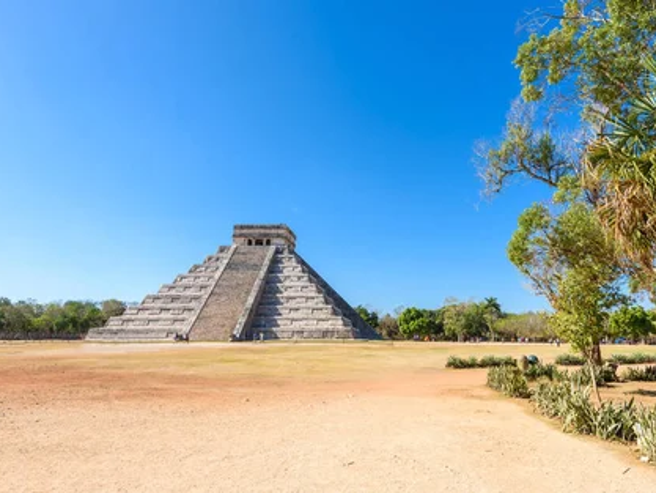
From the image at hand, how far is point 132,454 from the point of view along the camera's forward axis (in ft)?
22.4

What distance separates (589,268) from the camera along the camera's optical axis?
10.3 m

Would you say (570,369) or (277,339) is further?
(277,339)

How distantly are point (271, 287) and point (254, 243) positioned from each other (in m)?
14.1

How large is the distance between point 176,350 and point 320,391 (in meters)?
19.6

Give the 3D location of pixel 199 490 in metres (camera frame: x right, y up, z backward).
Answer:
(-1.44, -2.76, -5.34)

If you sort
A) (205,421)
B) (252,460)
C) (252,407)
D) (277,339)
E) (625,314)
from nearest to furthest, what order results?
1. (252,460)
2. (205,421)
3. (252,407)
4. (277,339)
5. (625,314)

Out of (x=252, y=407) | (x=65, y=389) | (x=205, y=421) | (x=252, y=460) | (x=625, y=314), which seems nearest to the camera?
(x=252, y=460)

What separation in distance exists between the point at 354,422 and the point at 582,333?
6030 millimetres

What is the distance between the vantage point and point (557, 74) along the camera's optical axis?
872 centimetres

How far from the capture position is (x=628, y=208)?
6.21 meters

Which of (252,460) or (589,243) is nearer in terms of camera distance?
(252,460)

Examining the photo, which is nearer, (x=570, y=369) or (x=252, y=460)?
(x=252, y=460)

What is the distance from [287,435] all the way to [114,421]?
3584 mm

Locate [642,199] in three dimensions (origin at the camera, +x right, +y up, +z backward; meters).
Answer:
(4.44, 0.66, -6.14)

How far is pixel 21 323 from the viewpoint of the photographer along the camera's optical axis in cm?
7688

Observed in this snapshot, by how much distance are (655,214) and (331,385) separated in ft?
37.0

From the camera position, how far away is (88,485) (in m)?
5.53

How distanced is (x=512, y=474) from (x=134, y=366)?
18188mm

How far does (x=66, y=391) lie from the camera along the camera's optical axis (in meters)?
13.1

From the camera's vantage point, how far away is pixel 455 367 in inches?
879

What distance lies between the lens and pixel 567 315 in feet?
35.8

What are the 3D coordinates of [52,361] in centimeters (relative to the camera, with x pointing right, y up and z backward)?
(-1286, -542, -2285)
